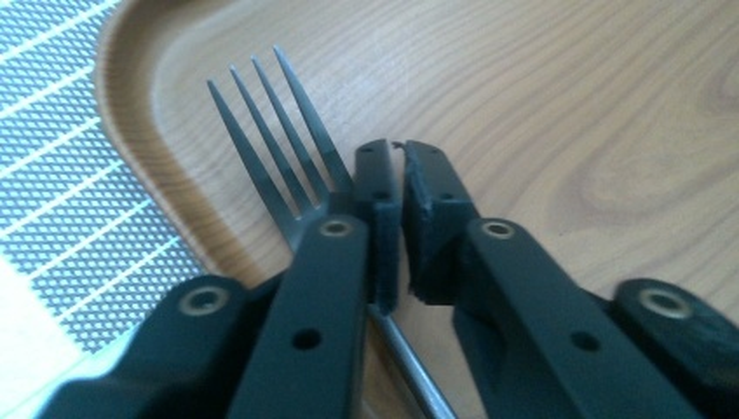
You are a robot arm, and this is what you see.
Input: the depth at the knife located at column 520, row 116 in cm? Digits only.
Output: not visible
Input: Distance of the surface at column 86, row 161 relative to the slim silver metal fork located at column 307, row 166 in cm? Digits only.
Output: 5.9
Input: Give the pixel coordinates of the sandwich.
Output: not in view
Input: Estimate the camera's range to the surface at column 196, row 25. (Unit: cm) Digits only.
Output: 10.3
